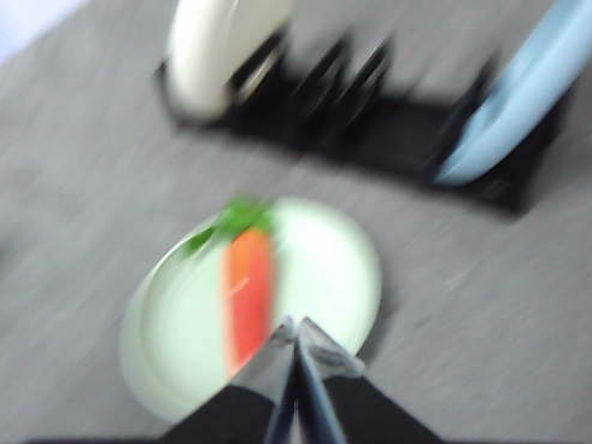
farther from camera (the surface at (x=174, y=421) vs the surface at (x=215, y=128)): surface at (x=215, y=128)
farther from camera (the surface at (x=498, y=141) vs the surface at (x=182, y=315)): surface at (x=182, y=315)
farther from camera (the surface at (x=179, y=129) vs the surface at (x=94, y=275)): surface at (x=179, y=129)
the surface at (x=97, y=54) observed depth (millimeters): 807
